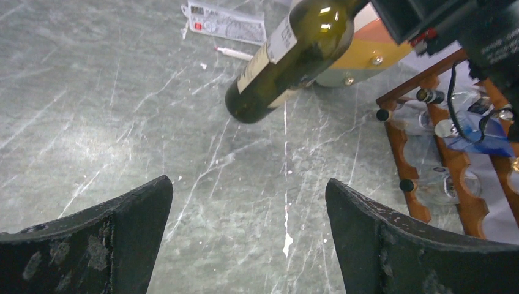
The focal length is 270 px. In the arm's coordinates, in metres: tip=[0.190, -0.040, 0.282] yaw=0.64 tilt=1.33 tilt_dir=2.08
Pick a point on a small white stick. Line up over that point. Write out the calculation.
Small white stick: at (235, 54)
Where the gripper would land: (164, 228)
Offset right in the picture ~ 0.090 m
Offset up in the picture ~ 0.347 m
Picture right, in the arm's axes = (cos(yaw), sin(yaw)) = (cos(0.64), sin(0.64)) = (0.802, 0.597)
Picture up, in the arm's axes = (-sin(yaw), cos(yaw)) = (-0.597, 0.802)
Move = offset right * picture right + offset up * picture up = 0.090 * (0.802, 0.597) + 0.347 * (-0.597, 0.802) = (-0.135, 0.332) m
New position = tip + move = (0.190, -0.040) + (-0.135, 0.332) = (0.055, 0.292) m
Length of the move = sqrt((-0.135)**2 + 0.332**2) = 0.358 m
Lined up already (within 0.02 m)? 0.358 >= 0.02, so no
